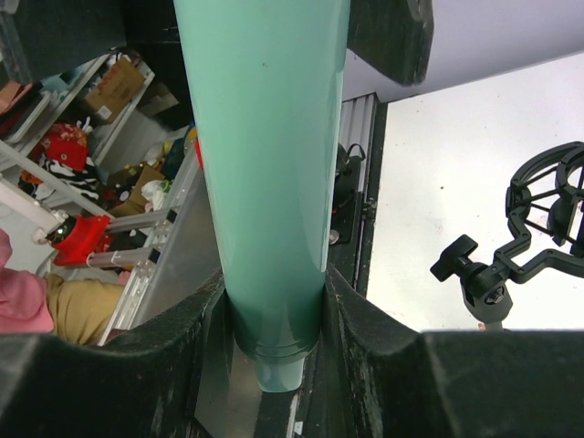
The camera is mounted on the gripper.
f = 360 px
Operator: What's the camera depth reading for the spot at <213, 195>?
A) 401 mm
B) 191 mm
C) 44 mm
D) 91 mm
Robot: D)
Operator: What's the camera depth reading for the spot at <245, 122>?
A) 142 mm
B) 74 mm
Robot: B)
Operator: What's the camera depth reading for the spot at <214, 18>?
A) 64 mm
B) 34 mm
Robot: A)
